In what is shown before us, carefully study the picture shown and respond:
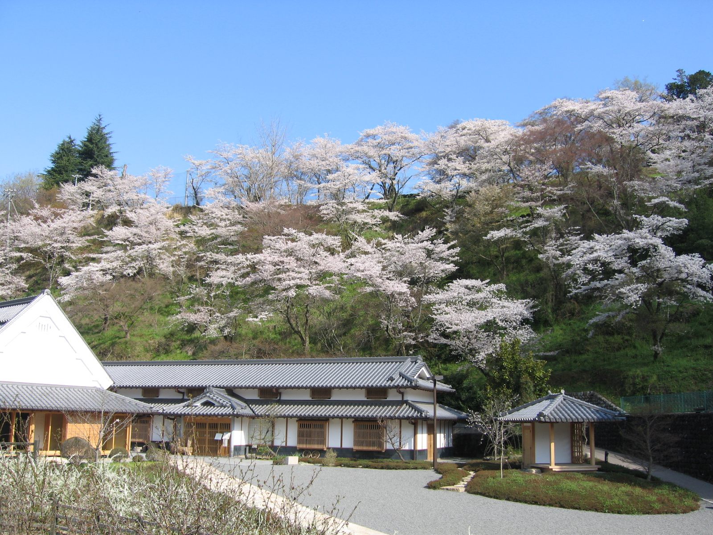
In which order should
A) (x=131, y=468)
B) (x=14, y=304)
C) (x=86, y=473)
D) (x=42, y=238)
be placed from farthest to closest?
(x=42, y=238)
(x=14, y=304)
(x=131, y=468)
(x=86, y=473)

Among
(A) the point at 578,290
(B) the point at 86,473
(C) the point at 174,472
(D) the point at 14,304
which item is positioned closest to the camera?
(C) the point at 174,472

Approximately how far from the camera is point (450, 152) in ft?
152

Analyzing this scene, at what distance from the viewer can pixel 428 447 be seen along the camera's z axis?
24.3m

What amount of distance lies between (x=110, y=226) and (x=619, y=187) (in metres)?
42.2

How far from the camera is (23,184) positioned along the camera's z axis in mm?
59000

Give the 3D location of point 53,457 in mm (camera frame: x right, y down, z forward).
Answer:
(-9557, 5976, 18062)

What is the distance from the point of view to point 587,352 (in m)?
28.0

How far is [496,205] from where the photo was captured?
120 feet

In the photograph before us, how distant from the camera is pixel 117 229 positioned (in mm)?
44938

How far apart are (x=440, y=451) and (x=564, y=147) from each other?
18.6 m

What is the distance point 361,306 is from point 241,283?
339 inches

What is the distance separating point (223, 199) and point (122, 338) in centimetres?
1450

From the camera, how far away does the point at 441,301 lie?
31734 mm

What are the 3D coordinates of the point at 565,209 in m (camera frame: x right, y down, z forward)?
(12.71, -3.53, 34.81)

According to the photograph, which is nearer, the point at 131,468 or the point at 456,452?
the point at 131,468

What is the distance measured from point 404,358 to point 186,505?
1996 centimetres

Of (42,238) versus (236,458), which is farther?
(42,238)

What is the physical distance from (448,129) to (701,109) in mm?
20820

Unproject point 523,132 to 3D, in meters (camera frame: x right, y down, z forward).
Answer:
(10.99, -8.86, 37.66)

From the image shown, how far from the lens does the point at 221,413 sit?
2448cm

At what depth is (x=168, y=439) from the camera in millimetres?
25859

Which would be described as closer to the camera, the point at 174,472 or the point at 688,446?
the point at 174,472
